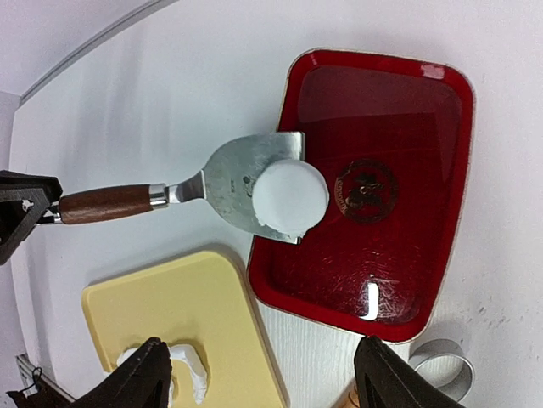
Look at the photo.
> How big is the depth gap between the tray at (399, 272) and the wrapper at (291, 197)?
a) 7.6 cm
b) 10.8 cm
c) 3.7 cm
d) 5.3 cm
c
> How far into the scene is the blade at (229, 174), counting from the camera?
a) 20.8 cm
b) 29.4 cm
a
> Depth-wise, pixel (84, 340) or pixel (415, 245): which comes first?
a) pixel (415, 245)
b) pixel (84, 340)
a
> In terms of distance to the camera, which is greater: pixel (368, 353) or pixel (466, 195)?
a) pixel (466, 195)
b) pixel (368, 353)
a
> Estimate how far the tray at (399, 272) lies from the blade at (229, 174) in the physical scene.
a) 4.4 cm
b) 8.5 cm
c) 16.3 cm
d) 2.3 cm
c
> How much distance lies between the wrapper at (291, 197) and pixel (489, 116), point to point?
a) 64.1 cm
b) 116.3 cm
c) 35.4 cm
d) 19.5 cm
d
